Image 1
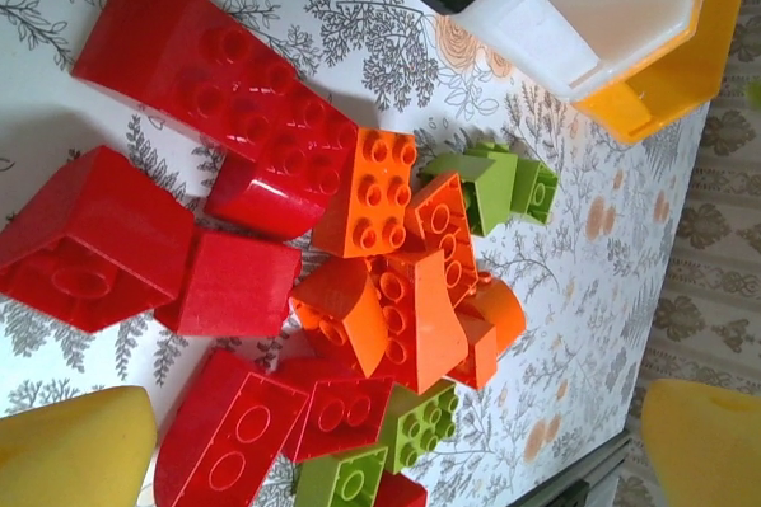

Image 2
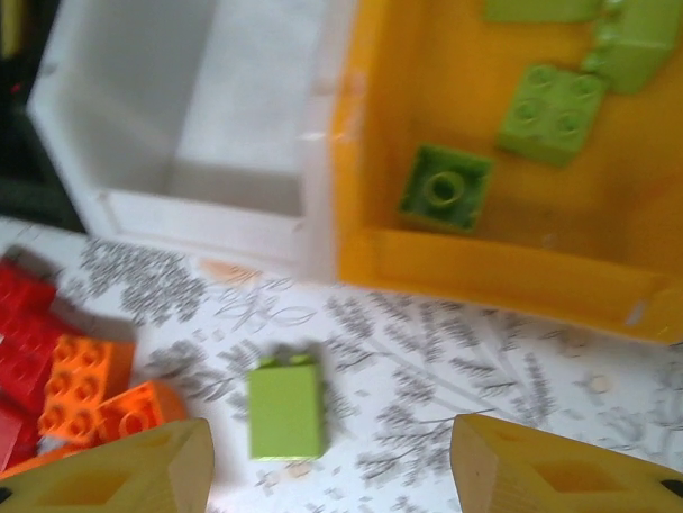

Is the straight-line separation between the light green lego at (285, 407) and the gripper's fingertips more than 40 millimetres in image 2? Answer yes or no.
yes
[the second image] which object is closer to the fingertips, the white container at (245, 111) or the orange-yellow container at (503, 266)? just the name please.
the orange-yellow container
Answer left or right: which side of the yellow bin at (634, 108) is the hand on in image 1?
left
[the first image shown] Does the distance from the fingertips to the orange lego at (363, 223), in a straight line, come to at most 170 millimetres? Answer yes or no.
yes
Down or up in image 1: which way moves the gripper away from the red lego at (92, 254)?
down
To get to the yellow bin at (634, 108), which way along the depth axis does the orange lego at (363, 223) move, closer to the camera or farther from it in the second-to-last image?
farther
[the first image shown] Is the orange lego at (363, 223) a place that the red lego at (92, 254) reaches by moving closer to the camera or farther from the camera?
farther
